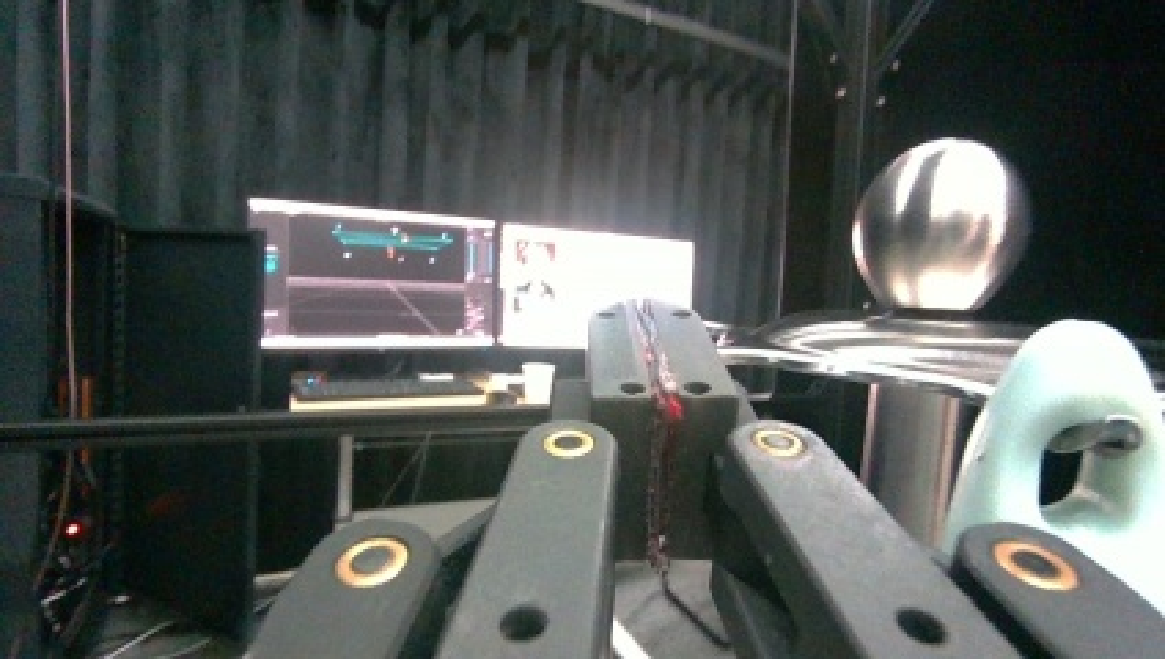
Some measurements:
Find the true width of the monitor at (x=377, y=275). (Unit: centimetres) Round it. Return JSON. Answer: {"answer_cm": 34}
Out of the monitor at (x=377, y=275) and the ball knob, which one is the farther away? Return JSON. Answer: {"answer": "monitor"}
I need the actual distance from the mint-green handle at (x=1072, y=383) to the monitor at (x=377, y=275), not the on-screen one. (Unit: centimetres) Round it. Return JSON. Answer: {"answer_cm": 155}
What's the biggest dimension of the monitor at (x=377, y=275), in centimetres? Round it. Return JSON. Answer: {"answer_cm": 55}
